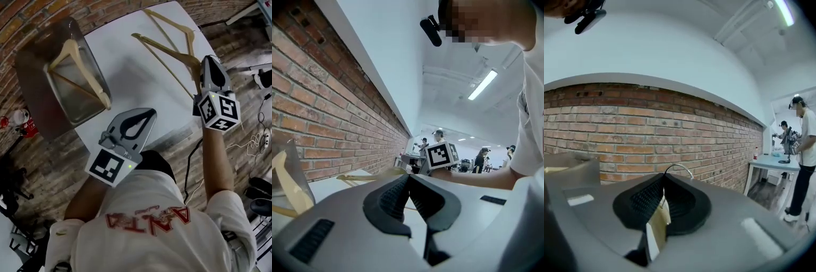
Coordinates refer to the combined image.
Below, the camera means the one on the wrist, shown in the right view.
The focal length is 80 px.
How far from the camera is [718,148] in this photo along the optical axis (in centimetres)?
74.2

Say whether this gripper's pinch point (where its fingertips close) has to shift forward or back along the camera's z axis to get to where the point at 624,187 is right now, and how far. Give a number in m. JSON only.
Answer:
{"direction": "back", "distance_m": 0.053}

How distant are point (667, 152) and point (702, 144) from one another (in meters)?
0.300

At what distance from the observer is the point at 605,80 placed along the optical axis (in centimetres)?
29.3

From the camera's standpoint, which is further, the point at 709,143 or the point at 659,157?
the point at 709,143

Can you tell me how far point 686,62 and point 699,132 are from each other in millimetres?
534

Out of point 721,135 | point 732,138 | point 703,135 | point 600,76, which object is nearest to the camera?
point 600,76

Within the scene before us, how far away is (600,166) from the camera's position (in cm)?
31.9

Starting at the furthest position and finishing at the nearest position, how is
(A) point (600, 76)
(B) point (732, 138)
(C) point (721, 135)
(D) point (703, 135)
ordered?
(B) point (732, 138) → (C) point (721, 135) → (D) point (703, 135) → (A) point (600, 76)

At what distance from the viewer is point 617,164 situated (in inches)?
14.67

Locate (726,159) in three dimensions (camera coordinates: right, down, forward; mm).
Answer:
(495, 247, 799)

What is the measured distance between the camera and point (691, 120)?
0.617 meters

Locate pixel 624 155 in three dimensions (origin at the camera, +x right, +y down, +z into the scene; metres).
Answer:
(-0.319, 0.121, 0.397)

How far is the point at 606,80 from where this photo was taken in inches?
11.73

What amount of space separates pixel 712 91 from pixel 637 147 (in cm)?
65.5

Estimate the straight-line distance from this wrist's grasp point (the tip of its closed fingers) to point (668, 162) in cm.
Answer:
43.3

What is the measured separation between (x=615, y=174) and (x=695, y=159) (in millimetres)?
559

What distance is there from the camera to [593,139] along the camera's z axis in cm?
30.8

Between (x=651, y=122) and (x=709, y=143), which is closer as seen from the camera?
(x=651, y=122)

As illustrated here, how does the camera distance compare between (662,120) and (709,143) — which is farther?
(709,143)

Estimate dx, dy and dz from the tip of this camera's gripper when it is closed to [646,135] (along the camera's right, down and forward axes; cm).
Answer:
(-17.8, -5.5, 36.0)

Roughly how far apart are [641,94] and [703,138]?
0.574 meters

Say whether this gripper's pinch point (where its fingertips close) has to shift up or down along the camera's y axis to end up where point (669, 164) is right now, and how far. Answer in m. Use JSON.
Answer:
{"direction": "down", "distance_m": 0.140}

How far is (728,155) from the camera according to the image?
0.818 m

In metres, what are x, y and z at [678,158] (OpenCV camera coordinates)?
(-0.011, 0.157, 0.550)

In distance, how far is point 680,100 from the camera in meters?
0.582

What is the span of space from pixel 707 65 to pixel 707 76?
16.6 centimetres
